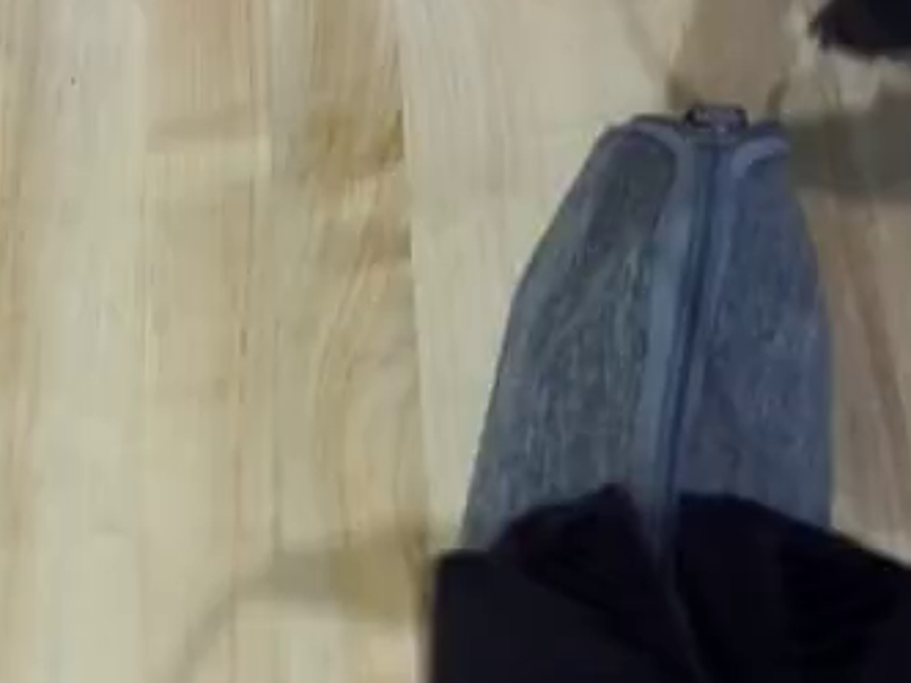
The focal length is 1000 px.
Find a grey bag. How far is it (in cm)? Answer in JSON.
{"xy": [662, 374], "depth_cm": 19.7}
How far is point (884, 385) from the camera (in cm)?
28.3
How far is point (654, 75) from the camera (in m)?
0.319
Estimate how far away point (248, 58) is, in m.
0.349
